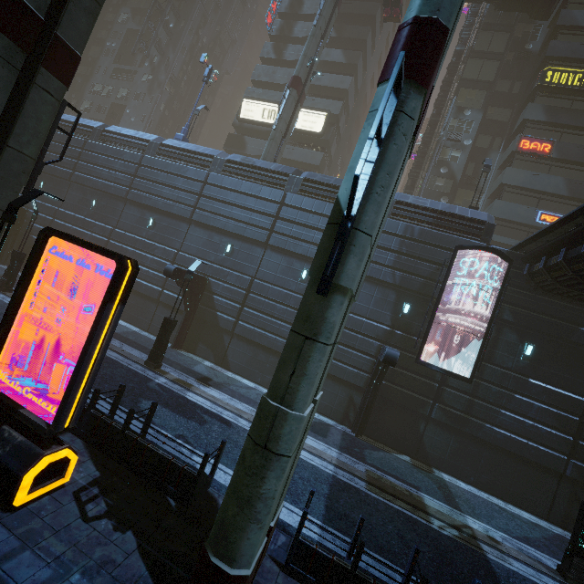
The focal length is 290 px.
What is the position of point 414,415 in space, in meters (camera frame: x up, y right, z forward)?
(-6.53, 6.48, 15.42)

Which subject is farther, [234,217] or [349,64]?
[349,64]

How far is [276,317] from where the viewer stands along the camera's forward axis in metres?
17.8

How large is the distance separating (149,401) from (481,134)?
35511 millimetres

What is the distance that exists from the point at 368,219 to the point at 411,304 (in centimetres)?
1283

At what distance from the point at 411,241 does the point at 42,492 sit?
17288 millimetres

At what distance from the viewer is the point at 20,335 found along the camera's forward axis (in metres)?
6.43

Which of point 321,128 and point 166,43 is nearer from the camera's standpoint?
point 321,128

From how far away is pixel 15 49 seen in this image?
26.1 feet

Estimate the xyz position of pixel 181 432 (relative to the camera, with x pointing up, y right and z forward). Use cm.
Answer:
(-461, -362, 954)

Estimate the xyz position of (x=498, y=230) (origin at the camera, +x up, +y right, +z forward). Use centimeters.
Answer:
(518, 1739, 2456)

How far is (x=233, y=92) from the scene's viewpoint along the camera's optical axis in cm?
7856

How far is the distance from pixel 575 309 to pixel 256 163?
19.9 meters

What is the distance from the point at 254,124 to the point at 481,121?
23621 mm

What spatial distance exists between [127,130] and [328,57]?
2338 cm

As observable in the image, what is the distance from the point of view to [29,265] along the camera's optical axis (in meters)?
6.16

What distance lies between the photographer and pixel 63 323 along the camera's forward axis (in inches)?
611

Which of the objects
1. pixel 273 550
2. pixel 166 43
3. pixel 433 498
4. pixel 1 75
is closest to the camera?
pixel 273 550

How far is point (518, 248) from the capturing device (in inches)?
596

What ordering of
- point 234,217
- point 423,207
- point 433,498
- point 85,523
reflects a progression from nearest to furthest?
point 85,523 → point 433,498 → point 423,207 → point 234,217

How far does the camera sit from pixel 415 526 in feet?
30.3

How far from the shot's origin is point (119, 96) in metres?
43.1
